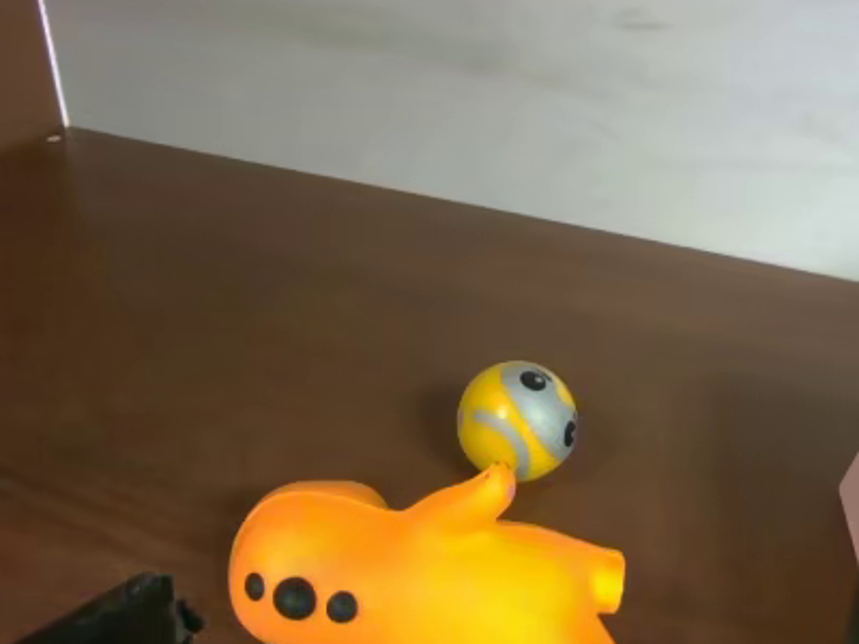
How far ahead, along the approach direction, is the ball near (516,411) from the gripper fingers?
About 8 inches
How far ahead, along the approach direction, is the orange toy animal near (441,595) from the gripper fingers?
About 4 inches
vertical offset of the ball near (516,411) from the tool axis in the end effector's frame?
3 inches down
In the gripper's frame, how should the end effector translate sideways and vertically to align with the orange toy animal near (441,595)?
1 inch to the left, 3 inches down
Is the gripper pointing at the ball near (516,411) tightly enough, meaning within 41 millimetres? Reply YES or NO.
NO
